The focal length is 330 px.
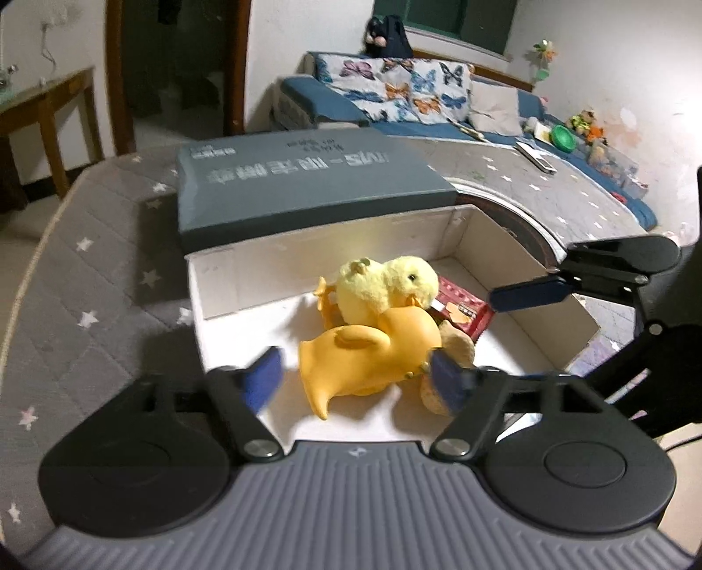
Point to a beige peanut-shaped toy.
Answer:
[459, 342]

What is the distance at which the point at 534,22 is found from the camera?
2.27 meters

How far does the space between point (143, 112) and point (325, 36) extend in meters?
2.07

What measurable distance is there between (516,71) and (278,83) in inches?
106.86

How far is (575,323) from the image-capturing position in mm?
230

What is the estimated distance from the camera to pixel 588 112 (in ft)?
7.09

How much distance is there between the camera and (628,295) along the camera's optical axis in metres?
0.14

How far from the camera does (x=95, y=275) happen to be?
25.5 cm

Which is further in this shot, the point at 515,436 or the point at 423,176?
the point at 423,176

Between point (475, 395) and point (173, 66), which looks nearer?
point (475, 395)

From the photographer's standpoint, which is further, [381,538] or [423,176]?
[423,176]

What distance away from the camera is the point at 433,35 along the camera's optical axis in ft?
7.54

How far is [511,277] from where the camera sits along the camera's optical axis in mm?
289

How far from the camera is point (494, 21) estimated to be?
2.47m

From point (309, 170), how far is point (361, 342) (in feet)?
0.65

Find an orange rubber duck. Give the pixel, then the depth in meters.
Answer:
(363, 355), 0.186 meters

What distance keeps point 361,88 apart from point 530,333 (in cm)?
179.6

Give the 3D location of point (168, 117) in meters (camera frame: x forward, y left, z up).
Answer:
(2.417, 1.757, 1.450)

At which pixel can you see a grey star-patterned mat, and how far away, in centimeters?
(88,280), 24.7 centimeters

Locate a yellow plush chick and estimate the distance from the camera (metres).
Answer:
[386,285], 0.223 metres

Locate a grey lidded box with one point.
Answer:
[306,184]

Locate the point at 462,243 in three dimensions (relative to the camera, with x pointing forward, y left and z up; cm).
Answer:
(33.8, -11.4, 3.3)

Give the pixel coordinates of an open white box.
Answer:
[272, 280]
